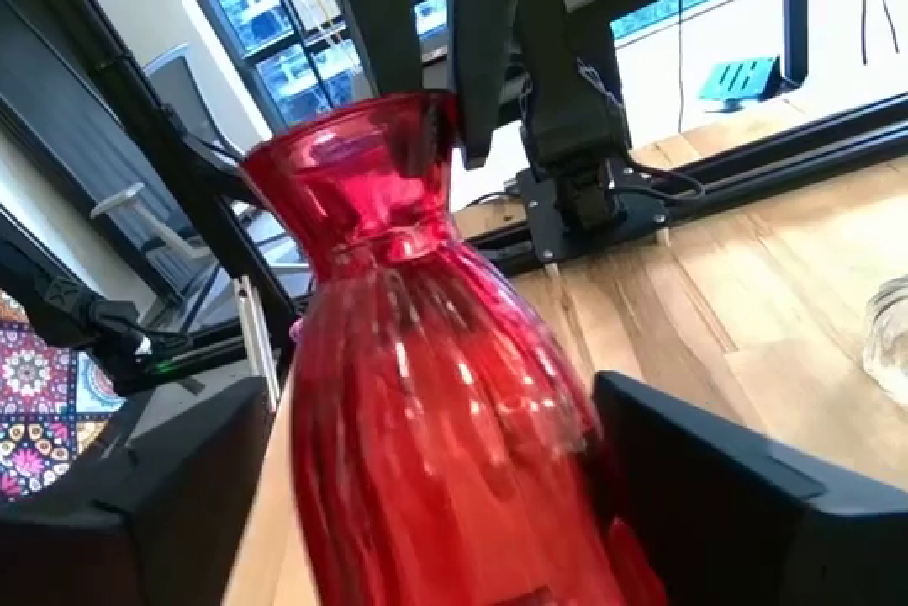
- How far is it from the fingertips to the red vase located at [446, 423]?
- My estimate: 40 millimeters.
